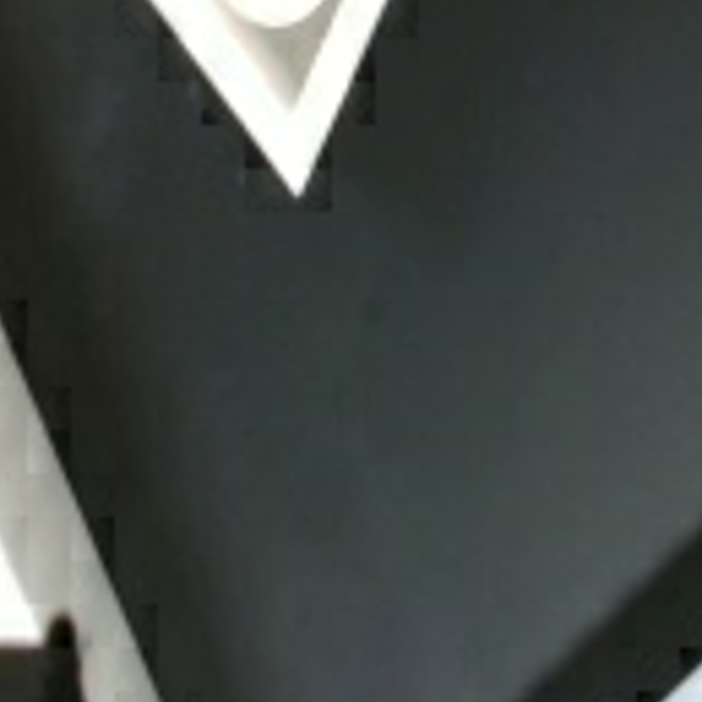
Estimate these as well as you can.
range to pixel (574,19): 0.188 metres
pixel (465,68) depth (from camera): 0.190 metres
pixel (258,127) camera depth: 0.168 metres
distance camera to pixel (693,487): 0.205 metres
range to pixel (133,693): 0.208 metres
